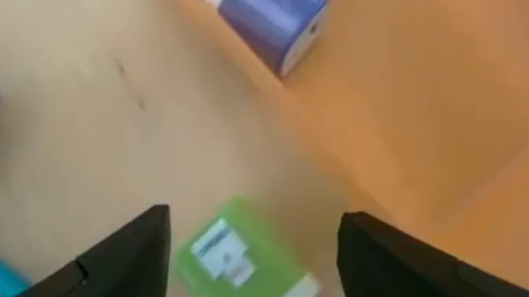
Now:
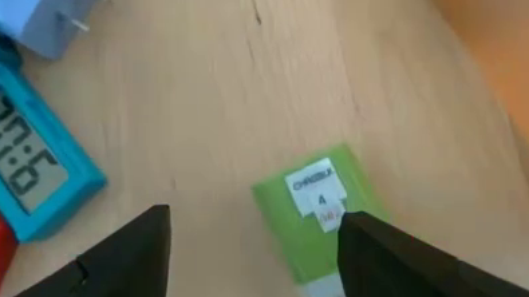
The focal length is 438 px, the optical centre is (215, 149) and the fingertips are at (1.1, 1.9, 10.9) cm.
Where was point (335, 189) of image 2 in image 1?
[235, 245]
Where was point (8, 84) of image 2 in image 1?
out of view
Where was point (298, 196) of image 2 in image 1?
[205, 261]
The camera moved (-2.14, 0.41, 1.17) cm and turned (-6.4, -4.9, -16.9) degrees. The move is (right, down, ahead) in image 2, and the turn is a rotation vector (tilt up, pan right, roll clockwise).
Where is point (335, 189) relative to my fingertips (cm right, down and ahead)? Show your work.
Match in image 1: (235, 245)
Lens distortion: small
Corrected for the turn = (235, 245) rotated by (6.4, 4.9, 16.9) degrees = (250, 203)
Parallax in x = 250 − 335 = -85 px
Pixels from centre = 250 − 215 = 35 px
Depth = (focal length × move right − pixels from centre × move ahead) ÷ parallax = (438 × (-2.14) − 35 × 1.17) ÷ (-85) = (-937.32 − 40.95) ÷ (-85) = -978.27 ÷ (-85) = 11.5 cm
Right of the camera = (x − centre x) × depth ÷ focal length = (335 − 215) × 11.5 ÷ 438 = 3.2 cm
Down from the camera = (y − centre y) × depth ÷ focal length = (189 − 149) × 11.5 ÷ 438 = 1.1 cm
From the fingertips = (right, down, depth) − fingertips = (3.2, 1.1, 11.5) − (1.1, 1.9, 10.9) = (2.1, -0.8, 0.6) cm
Would the fingertips close on that exact spot? maybe
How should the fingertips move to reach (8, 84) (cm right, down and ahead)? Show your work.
Match in image 1: out of view, so can't triangulate
Estimated depth ≈ 15.8 cm
Right of the camera = (x − centre x) × depth ÷ focal length = (8 − 215) × 15.8 ÷ 438 = -7.5 cm
Down from the camera = (y − centre y) × depth ÷ focal length = (84 − 149) × 15.8 ÷ 438 = -2.3 cm
From the fingertips = (right, down, depth) − fingertips = (-7.5, -2.3, 15.8) − (1.1, 1.9, 10.9) = (-8.6, -4.2, 4.9) cm
Would the fingertips close on that exact spot? no
